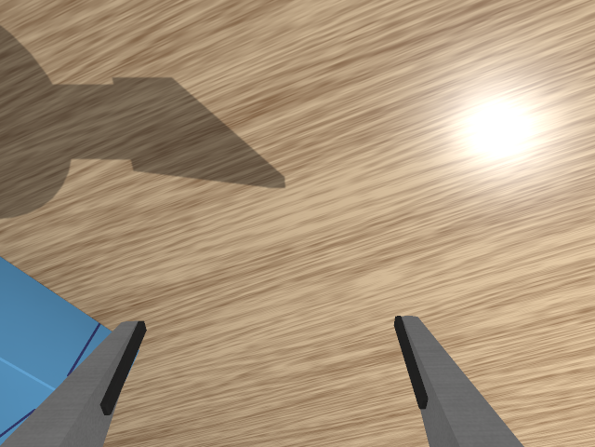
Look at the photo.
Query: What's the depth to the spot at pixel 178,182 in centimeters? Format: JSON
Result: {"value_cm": 20.4}
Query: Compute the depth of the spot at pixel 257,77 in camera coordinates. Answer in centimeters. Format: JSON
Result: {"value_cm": 17.7}
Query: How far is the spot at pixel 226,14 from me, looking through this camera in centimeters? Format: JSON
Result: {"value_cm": 16.5}
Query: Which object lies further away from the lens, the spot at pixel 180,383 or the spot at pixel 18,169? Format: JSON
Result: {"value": "spot at pixel 180,383"}
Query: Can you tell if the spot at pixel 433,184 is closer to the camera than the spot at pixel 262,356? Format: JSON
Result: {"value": true}
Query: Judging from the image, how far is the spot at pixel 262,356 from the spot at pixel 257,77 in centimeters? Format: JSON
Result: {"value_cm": 17.6}
